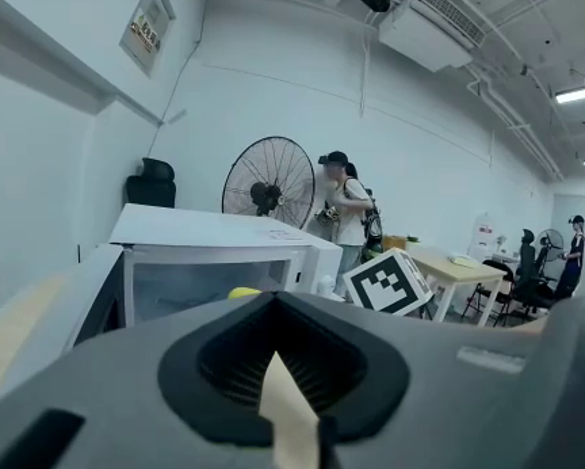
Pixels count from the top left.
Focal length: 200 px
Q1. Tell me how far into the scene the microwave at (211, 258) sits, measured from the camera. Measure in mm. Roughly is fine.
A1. ~300 mm

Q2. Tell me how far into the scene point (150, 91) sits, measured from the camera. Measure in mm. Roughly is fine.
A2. ~957 mm

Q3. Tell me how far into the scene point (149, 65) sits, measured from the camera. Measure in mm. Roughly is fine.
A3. ~846 mm

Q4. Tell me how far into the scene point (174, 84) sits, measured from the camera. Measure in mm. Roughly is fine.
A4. ~1240 mm

